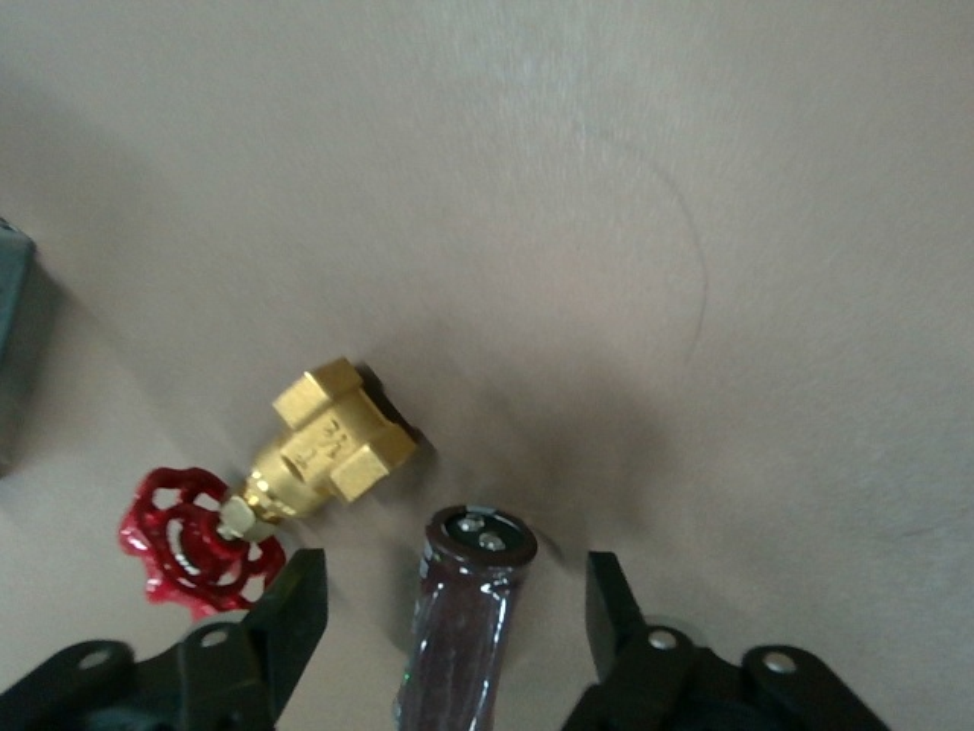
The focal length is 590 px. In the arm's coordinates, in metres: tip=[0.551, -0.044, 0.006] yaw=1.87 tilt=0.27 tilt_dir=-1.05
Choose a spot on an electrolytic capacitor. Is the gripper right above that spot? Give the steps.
Electrolytic capacitor: at (464, 602)
Spot straight below the gripper: (454, 595)
Offset right in the picture ≈ 0.009 m
Offset up in the picture ≈ 0.010 m
Picture right, in the arm's axes = (cos(yaw), sin(yaw)) = (cos(1.87), sin(1.87)) = (-0.295, 0.956)
Picture up, in the arm's axes = (-sin(yaw), cos(yaw)) = (-0.956, -0.295)
Move = offset right · picture right + offset up · picture up = 0.009 · (-0.295, 0.956) + 0.010 · (-0.956, -0.295) = (-0.012, 0.006) m
New position = tip + move = (0.551, -0.044) + (-0.012, 0.006) = (0.539, -0.038) m
Distance to move = √((-0.012)² + 0.006²) = 0.013 m
Lined up (within 0.02 m)? 0.013 < 0.02, so yes
